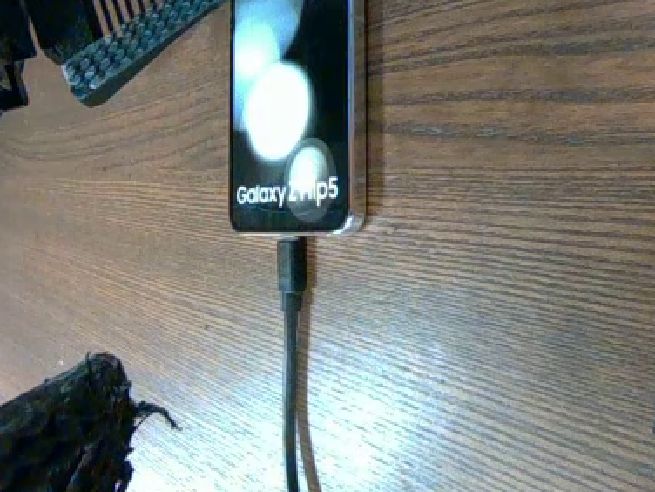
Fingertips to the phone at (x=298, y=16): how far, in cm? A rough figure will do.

14 cm

